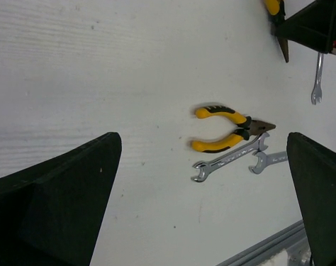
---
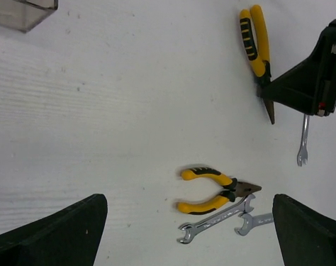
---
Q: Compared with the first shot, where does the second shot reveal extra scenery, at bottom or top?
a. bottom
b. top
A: b
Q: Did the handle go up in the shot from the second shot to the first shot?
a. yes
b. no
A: a
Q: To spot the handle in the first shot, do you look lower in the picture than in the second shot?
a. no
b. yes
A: a
